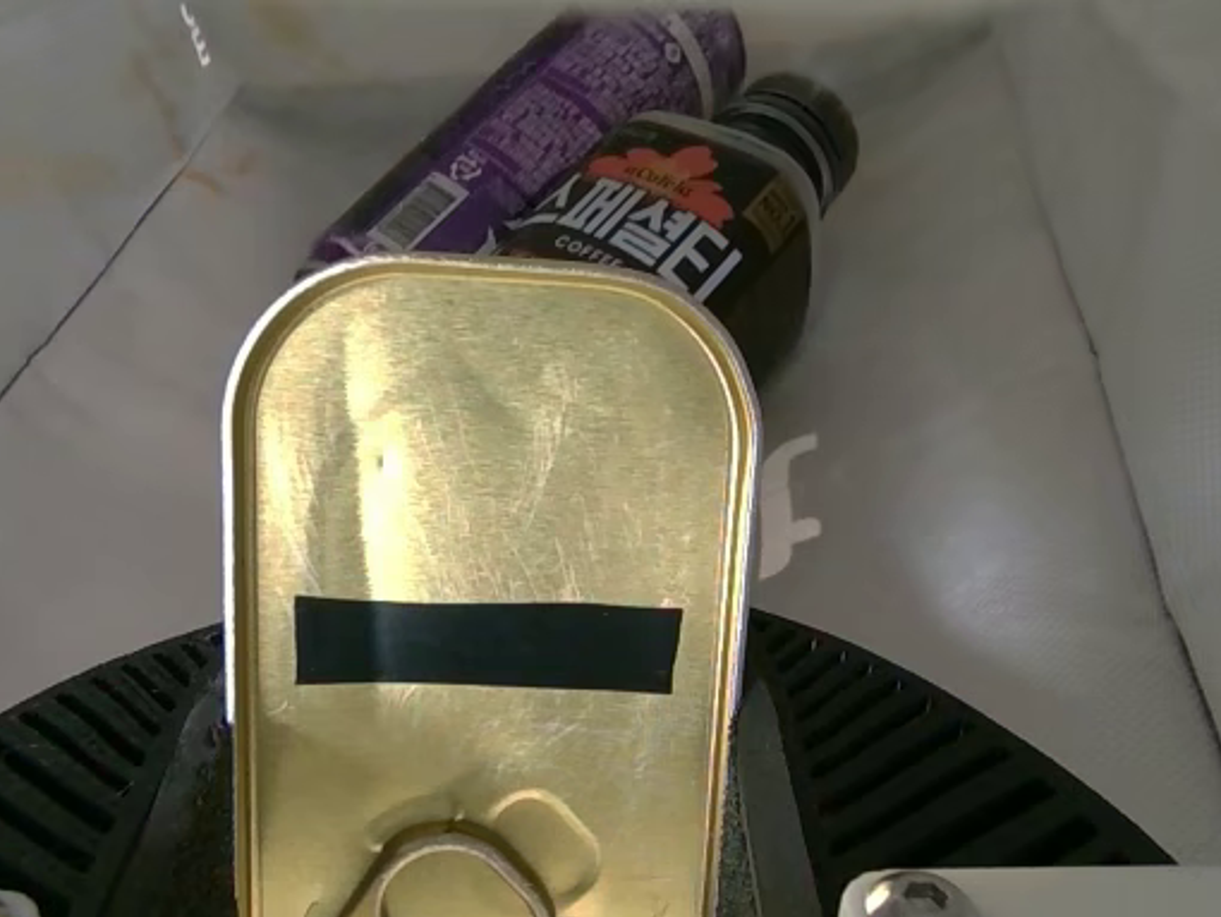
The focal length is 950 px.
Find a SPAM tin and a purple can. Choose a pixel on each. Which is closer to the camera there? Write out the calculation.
SPAM tin: pixel (487, 503), depth ~ 9.7 cm
Purple can: pixel (472, 149), depth ~ 25.2 cm
Comparison: 9.7 < 25.2
Closer: SPAM tin
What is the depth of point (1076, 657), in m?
0.218
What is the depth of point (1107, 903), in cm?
6.2
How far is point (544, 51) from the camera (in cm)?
26.8
